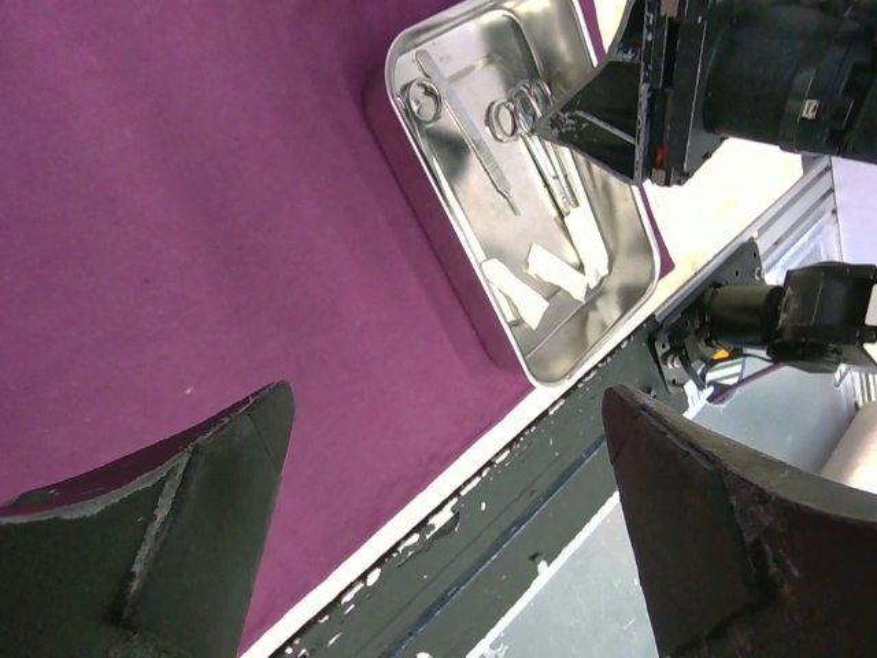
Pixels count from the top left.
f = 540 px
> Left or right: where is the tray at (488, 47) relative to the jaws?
right
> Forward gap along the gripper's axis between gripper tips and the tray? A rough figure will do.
Close to 29 centimeters.
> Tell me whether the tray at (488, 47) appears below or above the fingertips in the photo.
The tray at (488, 47) appears above the fingertips in the photo.
